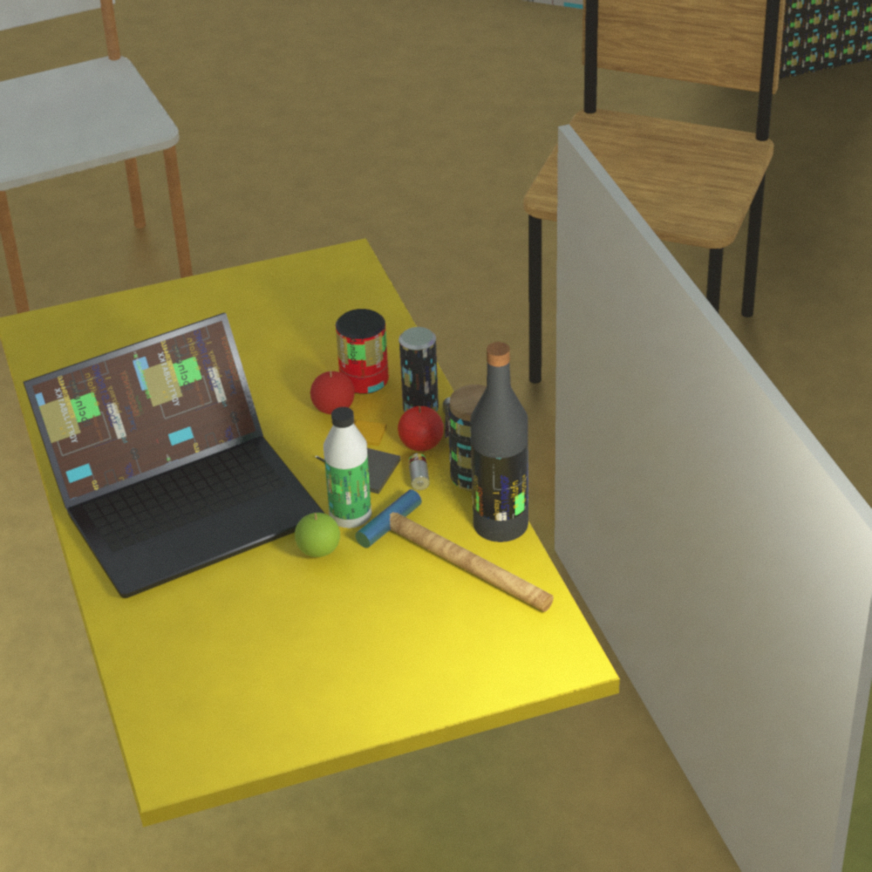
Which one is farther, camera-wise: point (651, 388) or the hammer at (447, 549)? point (651, 388)
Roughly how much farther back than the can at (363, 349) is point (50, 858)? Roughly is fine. 45 cm
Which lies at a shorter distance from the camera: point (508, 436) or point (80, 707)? point (508, 436)
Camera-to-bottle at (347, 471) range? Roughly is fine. 265 cm
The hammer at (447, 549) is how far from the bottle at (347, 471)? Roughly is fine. 17 cm
